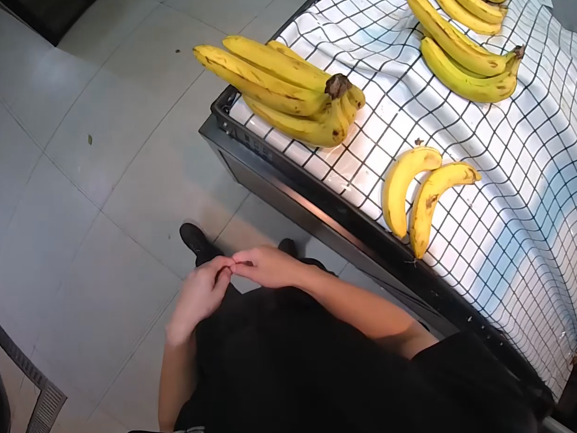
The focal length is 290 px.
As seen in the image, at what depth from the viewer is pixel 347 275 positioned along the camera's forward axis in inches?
55.50

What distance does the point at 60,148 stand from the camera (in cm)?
118.9

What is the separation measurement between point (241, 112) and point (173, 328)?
13.93 inches

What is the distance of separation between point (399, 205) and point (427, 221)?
2.33 inches

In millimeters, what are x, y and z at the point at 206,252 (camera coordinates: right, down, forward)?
(-355, 159, 1211)

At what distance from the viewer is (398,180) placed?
17.31 inches

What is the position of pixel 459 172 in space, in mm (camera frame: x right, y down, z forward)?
(304, -74, 440)

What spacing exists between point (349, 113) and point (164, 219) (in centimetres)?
120.8

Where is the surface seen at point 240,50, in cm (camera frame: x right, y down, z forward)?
(-6.8, -25.7, 38.7)

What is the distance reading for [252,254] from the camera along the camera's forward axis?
460mm

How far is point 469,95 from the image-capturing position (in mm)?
378

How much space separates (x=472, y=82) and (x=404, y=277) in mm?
401

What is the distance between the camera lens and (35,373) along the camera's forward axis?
1131mm

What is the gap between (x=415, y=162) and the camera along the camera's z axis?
439 mm

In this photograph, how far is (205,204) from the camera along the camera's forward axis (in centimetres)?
135.8

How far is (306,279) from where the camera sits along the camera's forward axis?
0.43 metres

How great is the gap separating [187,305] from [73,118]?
4.848 feet

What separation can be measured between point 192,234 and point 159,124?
23.40 inches
